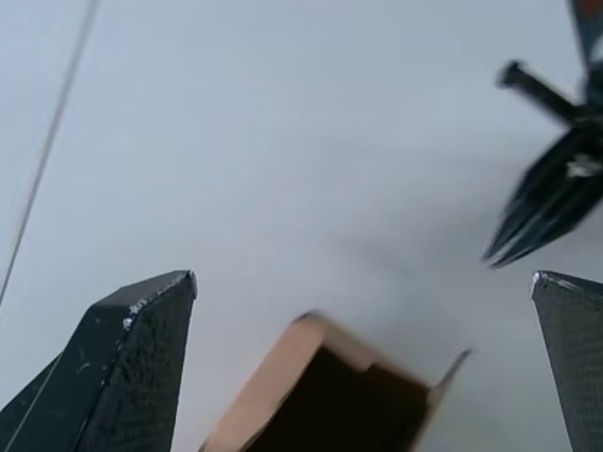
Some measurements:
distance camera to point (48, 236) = 31.4 cm.
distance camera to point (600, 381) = 7.8 cm.
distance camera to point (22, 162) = 33.1 cm.
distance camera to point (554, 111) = 24.7 cm.
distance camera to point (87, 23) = 39.1 cm.
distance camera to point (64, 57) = 37.3 cm.
